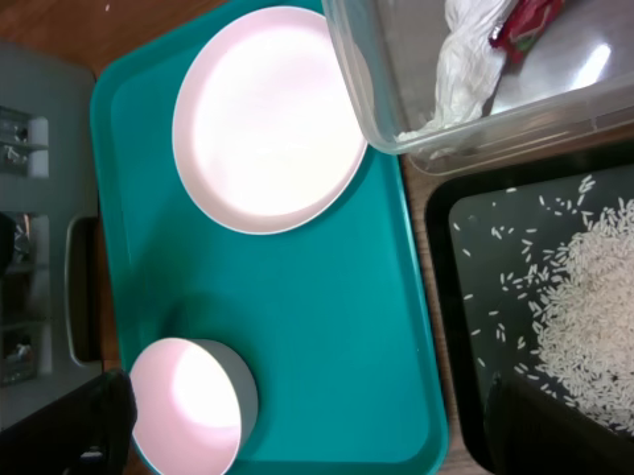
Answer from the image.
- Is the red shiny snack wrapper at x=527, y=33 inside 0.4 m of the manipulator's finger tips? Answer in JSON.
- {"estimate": true}
